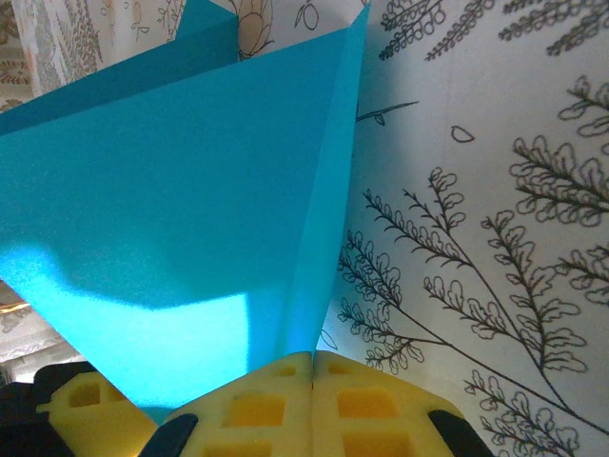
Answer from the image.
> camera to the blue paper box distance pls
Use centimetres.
8.9 cm
